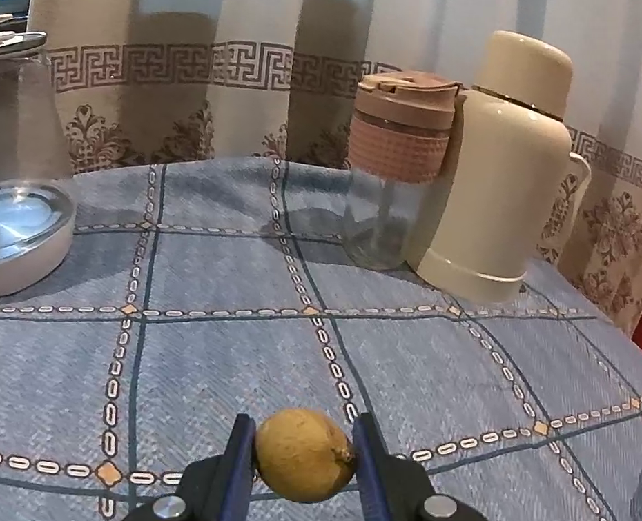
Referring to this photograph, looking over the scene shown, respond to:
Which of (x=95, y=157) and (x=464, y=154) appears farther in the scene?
(x=95, y=157)

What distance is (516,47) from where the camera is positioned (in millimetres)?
300

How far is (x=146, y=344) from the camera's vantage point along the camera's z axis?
0.239 m

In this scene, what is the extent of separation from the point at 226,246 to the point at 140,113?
0.751 ft

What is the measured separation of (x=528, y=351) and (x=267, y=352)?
20.7 cm

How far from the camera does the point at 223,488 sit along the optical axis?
3.20 inches

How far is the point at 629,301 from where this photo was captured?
81.2 cm

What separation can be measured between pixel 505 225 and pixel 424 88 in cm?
13.7

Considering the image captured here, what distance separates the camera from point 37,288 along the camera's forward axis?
0.904 ft

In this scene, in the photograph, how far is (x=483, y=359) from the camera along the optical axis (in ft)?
0.936

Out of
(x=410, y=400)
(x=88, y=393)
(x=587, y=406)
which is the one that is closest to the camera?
(x=88, y=393)

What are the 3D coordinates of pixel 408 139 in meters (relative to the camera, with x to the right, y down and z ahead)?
(0.069, -0.097, 0.323)

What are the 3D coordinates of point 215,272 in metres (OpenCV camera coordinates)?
(-0.083, 0.009, 0.328)

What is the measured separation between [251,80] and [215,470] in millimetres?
391

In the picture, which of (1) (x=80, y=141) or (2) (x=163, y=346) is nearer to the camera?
(2) (x=163, y=346)

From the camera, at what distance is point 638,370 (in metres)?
0.318

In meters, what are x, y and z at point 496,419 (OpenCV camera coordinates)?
(0.110, 0.095, 0.234)

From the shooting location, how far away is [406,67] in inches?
18.26

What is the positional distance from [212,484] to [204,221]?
0.341m

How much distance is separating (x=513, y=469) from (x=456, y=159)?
252 mm

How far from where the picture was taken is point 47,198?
1.022 ft

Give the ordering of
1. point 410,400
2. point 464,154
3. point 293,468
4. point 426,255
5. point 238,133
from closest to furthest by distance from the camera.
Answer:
point 293,468 < point 410,400 < point 464,154 < point 426,255 < point 238,133
